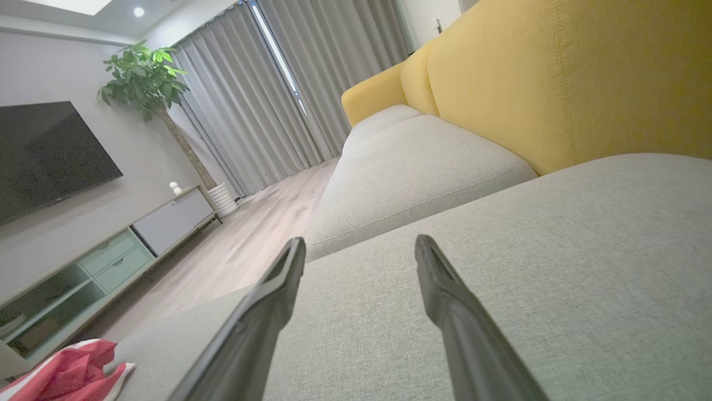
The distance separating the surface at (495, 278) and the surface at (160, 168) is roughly 3.5 m.
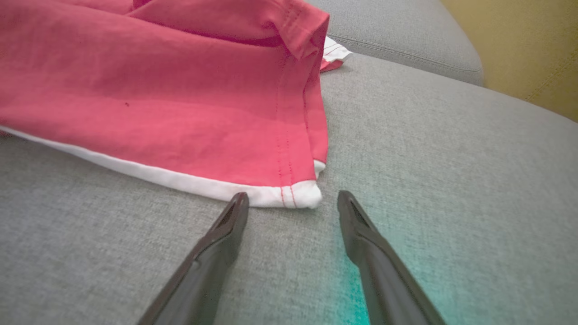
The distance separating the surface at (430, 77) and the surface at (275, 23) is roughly 0.2 m.
